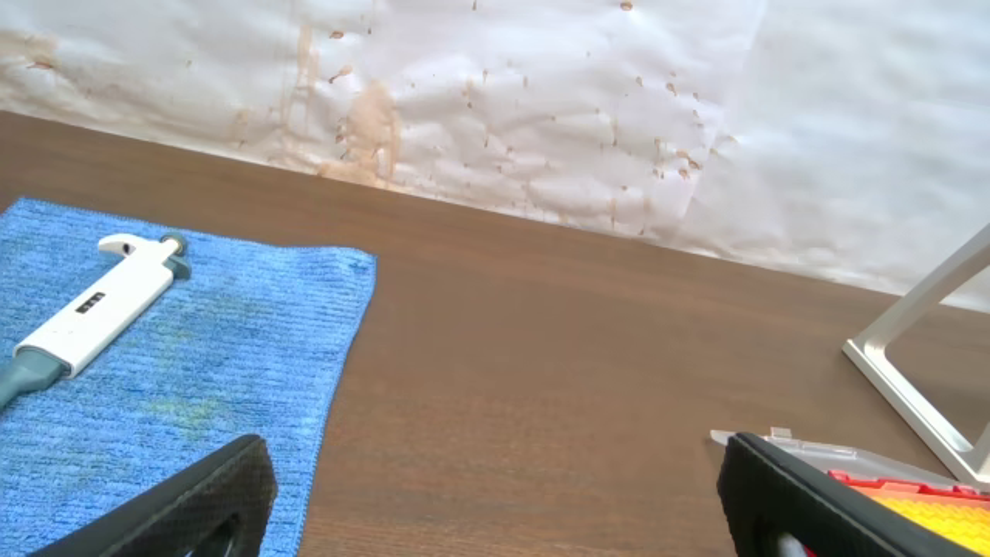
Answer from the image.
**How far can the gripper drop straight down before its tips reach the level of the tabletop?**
6.5 in

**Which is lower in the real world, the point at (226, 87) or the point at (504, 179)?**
the point at (504, 179)

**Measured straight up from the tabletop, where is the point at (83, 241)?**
0.0 in

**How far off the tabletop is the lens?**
9.6 in

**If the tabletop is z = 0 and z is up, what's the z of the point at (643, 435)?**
0.0 in

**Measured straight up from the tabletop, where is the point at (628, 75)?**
7.2 in

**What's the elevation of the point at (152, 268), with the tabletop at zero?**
0.8 in

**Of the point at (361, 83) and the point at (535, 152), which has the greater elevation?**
the point at (361, 83)

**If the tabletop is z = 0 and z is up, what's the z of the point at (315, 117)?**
2.6 in

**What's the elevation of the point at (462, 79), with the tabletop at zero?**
5.6 in

